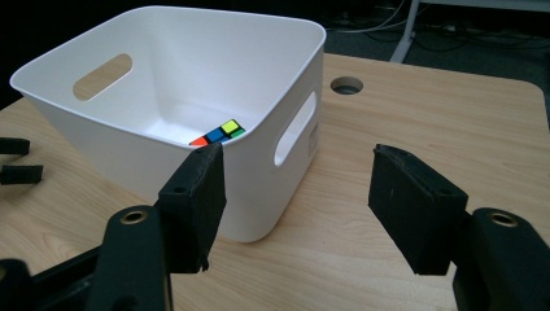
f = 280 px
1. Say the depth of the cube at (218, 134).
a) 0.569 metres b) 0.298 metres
b)
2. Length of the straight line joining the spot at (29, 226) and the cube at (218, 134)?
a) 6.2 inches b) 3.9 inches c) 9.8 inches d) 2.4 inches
c)
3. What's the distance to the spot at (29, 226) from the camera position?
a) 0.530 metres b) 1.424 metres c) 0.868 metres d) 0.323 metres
d)
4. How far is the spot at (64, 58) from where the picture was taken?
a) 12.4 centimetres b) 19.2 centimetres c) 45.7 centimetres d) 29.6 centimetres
d)
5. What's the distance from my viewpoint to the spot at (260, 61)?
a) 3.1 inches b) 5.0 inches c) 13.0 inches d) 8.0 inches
c)
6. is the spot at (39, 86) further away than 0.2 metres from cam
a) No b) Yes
b)
